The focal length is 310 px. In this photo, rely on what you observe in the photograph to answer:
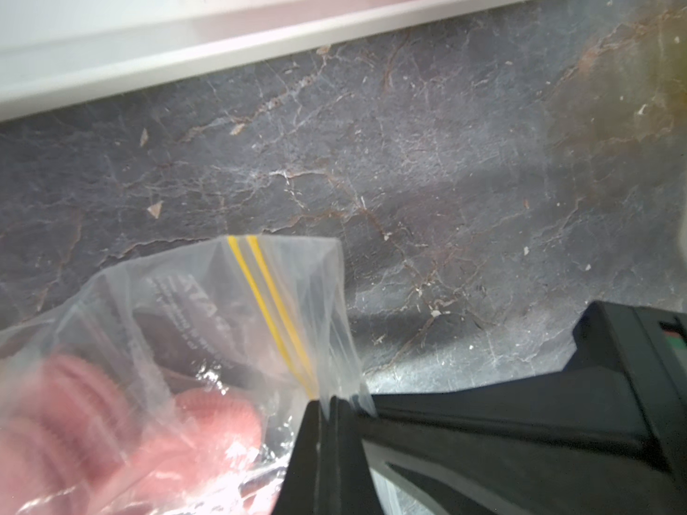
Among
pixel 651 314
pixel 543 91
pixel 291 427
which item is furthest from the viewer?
pixel 543 91

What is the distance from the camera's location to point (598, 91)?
0.18 m

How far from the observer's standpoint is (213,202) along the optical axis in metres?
0.12

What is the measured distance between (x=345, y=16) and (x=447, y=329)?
14.5 centimetres

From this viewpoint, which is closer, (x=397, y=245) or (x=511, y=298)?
(x=397, y=245)

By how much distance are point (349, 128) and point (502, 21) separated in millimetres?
96

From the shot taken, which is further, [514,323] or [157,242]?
[514,323]

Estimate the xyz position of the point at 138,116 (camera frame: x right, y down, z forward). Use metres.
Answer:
(-0.073, -0.047, 0.105)

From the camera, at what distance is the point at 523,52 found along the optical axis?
16.1cm

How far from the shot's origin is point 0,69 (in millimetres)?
87

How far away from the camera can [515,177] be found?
0.17 meters

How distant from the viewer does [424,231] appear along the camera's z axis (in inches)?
6.15

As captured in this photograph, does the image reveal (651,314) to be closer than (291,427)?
Yes

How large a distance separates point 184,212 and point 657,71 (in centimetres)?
28.0

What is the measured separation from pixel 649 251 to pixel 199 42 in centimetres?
28.9

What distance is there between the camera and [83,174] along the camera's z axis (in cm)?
10.2

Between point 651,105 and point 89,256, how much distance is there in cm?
30.9

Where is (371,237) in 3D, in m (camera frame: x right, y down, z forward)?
(0.013, -0.009, 0.146)

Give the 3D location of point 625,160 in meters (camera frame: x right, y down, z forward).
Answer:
(0.171, -0.056, 0.201)

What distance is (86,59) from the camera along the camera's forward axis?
0.309 feet

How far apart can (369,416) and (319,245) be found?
66 millimetres

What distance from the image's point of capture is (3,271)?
9.9 cm

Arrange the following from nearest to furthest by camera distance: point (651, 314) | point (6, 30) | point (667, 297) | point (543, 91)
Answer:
point (6, 30) < point (651, 314) < point (543, 91) < point (667, 297)
